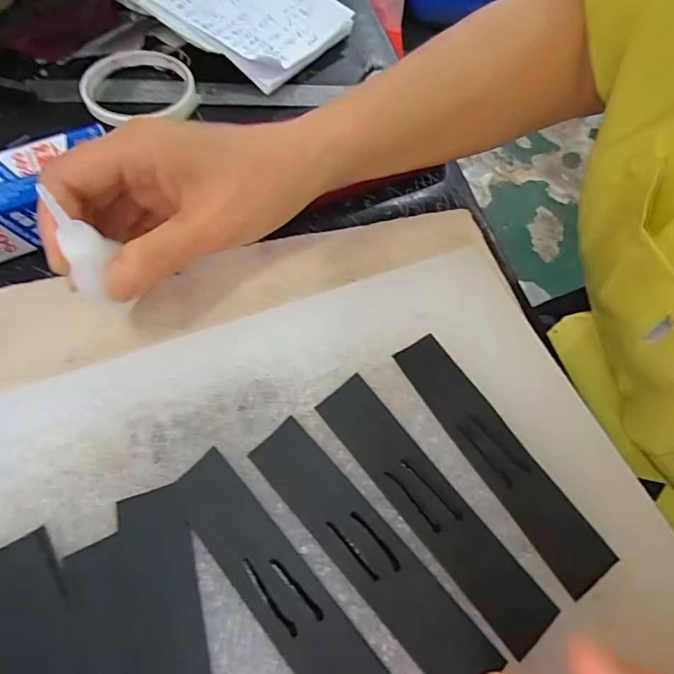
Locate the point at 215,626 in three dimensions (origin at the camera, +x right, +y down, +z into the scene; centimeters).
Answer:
(-4.5, 10.8, 17.3)

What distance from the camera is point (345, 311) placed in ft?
0.80

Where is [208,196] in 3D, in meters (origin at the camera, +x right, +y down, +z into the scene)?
(-0.056, -0.062, 0.204)

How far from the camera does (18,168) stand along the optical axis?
30.8 cm

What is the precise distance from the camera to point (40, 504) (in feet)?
0.62

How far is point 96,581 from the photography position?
0.18 m

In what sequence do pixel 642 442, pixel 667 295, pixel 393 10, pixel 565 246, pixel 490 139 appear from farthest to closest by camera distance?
pixel 565 246, pixel 393 10, pixel 490 139, pixel 642 442, pixel 667 295

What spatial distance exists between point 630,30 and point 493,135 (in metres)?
0.08

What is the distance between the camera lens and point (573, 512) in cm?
19.9

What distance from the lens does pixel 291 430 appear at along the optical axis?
0.686 feet

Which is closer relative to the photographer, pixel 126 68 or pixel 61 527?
pixel 61 527

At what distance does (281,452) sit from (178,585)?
6.3 cm

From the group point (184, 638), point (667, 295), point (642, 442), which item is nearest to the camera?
point (184, 638)

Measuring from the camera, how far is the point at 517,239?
137.2 centimetres

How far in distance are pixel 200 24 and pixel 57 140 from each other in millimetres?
164

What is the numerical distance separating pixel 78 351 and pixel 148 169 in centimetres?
10.7

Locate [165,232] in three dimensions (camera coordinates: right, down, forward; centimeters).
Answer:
(-7.7, -4.7, 20.8)

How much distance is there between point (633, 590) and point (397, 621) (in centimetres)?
9.7

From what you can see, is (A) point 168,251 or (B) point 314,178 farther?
(B) point 314,178

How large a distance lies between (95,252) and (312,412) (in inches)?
4.59

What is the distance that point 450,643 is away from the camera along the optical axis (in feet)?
0.57

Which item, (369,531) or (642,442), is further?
(642,442)

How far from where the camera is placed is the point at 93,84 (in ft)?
1.25
